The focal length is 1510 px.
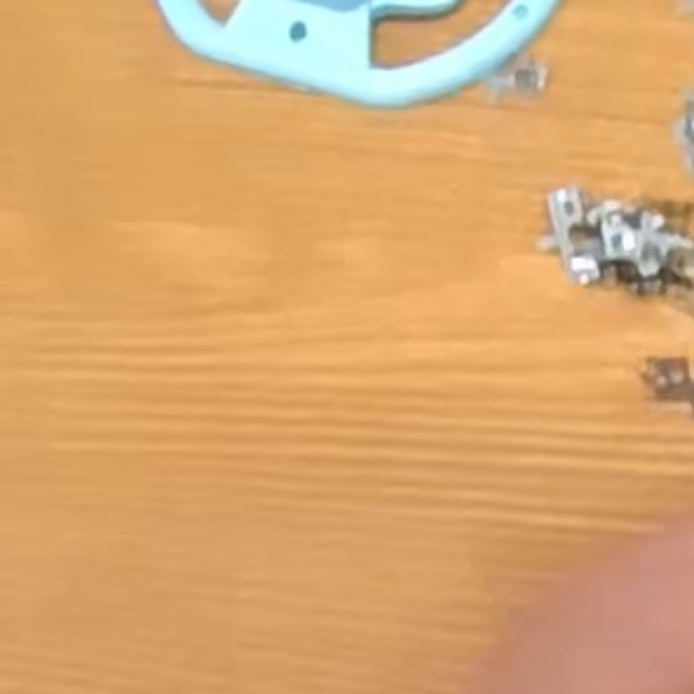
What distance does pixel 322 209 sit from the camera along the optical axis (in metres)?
0.34

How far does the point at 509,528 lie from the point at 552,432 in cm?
2.2

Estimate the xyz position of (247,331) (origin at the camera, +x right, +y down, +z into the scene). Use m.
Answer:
(-0.021, -0.003, 0.330)

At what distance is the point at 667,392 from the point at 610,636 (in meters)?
0.10

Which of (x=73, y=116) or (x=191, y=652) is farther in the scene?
(x=73, y=116)

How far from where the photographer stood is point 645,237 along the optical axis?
1.018 feet

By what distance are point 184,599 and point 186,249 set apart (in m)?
0.08

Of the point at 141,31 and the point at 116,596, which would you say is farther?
the point at 141,31

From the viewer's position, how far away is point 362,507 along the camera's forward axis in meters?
0.31

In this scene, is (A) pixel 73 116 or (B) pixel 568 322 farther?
(A) pixel 73 116

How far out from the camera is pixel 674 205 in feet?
1.06

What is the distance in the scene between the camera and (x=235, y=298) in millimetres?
333

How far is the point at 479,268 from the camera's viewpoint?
0.33m

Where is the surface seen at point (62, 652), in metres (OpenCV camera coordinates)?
(-0.056, 0.060, 0.312)

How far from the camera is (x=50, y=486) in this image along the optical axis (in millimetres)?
322

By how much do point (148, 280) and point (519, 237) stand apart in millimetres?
82

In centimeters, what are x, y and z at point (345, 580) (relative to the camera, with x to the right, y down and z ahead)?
(0.0, 4.6, 30.7)

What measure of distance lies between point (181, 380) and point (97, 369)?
0.02 metres

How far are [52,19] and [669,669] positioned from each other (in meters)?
0.24

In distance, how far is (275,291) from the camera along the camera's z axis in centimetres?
33.3

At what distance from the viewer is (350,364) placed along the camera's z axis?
1.067 ft
